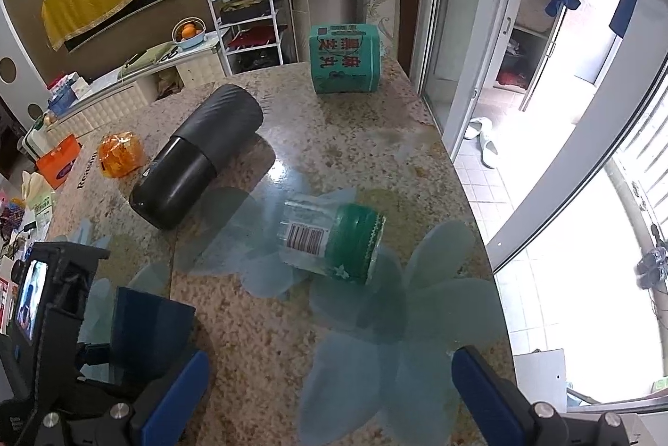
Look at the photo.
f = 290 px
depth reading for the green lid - 21.1 centimeters.
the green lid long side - 5.9 centimeters.
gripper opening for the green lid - 3.5 centimeters.
